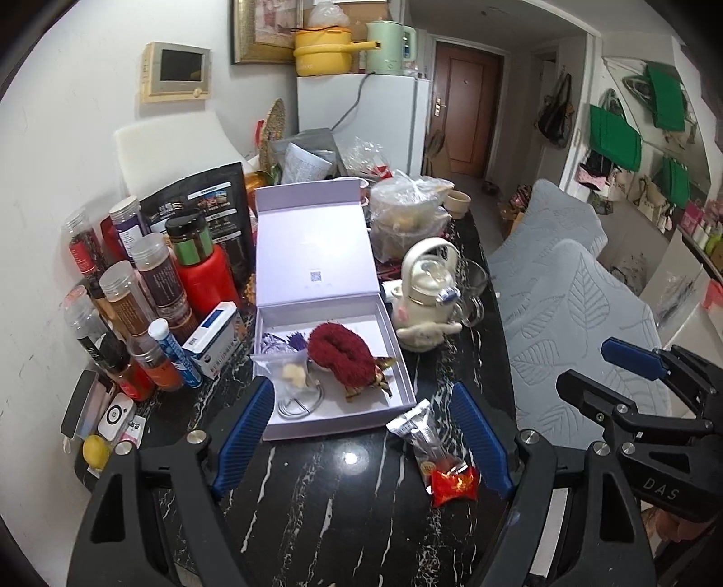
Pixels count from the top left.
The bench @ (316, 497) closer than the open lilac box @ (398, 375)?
Yes
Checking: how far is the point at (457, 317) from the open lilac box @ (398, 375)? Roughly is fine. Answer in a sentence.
The real-world distance between the point at (457, 317) and the open lilac box @ (398, 375) is approximately 179mm.
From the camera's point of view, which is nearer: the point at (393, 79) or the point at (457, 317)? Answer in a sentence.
Between the point at (457, 317) and the point at (393, 79), the nearer to the camera turns out to be the point at (457, 317).
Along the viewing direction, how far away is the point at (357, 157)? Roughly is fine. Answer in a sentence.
From the viewpoint of this photo, the point at (357, 157) is 744mm away.
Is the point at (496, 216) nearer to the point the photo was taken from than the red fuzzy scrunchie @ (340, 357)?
No
